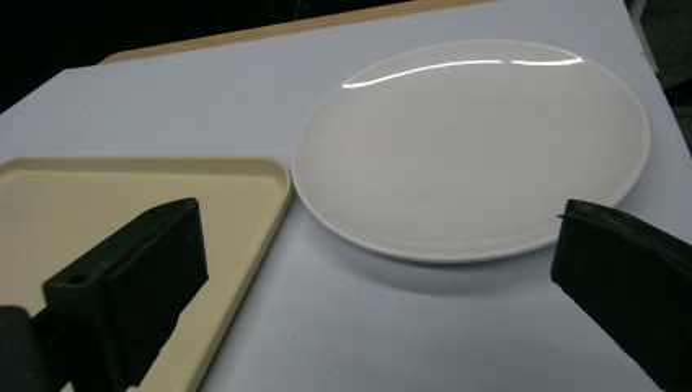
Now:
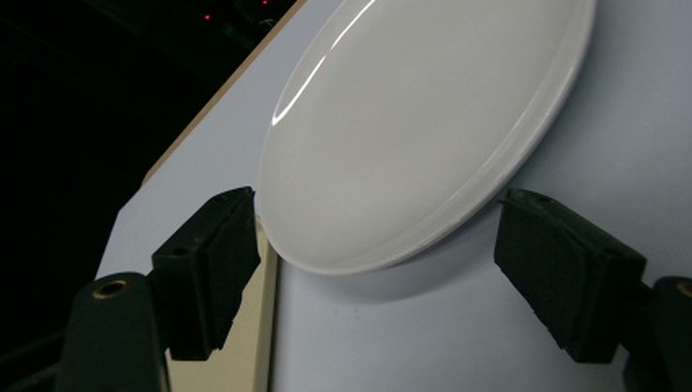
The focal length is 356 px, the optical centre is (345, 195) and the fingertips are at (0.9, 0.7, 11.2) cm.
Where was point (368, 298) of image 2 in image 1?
[375, 276]
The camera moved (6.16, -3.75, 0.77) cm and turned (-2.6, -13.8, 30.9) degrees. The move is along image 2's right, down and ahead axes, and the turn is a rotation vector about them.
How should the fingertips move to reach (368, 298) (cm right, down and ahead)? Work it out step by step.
Match in image 1: (375, 276)
Lens distortion: small
Without the rotation = (375, 276) rotated by (2.6, 13.8, -30.9) degrees = (496, 213)
Parallax in x = 496 − 368 = 128 px
Pixels from centre = 496 − 345 = 151 px
Depth = (focal length × move right − pixels from centre × move ahead) / parallax = (356 × 6.16 − 151 × 0.77) / 128 = (2192.96 − 116.27) / 128 = 2076.69 / 128 = 16.2 cm
Right of the camera = (x − centre x) × depth / focal length = (368 − 345) × 16.2 / 356 = 1.0 cm
Down from the camera = (y − centre y) × depth / focal length = (298 − 195) × 16.2 / 356 = 4.7 cm
From the fingertips = (right, down, depth) − fingertips = (1.0, 4.7, 16.2) − (0.9, 0.7, 11.2) = (0.1, 4.0, 5.0) cm
Between the fingers? no
